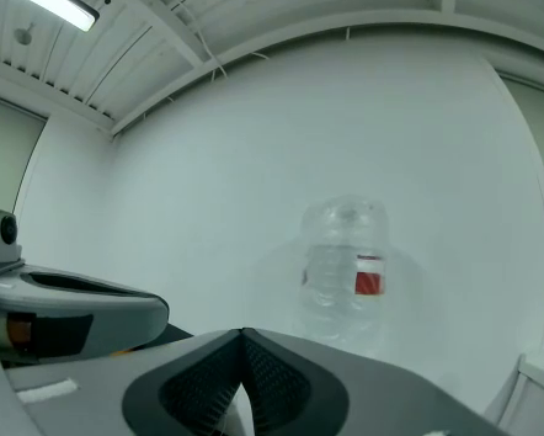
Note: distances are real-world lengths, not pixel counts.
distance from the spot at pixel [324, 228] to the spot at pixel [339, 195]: 35 cm
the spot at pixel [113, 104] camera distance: 209 cm
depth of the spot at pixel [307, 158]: 97 cm
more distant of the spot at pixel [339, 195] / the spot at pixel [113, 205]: The spot at pixel [113, 205]
